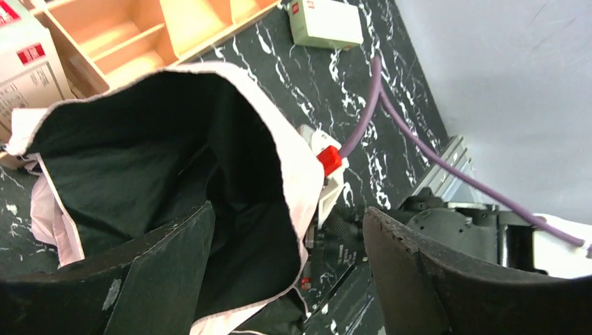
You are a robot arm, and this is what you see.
Question: Say the depth of the surface at <433, 171>.
Answer: Roughly 62.3 centimeters.

Question: Find the depth of the surface at <469, 45>.
Answer: Roughly 56.3 centimeters.

Question: Tell me the distance from the viewpoint to the surface at <318, 72>.
Answer: Roughly 45.1 centimeters.

Question: In this picture, how far from the camera is the surface at <507, 123>?
Answer: Roughly 60.3 centimeters.

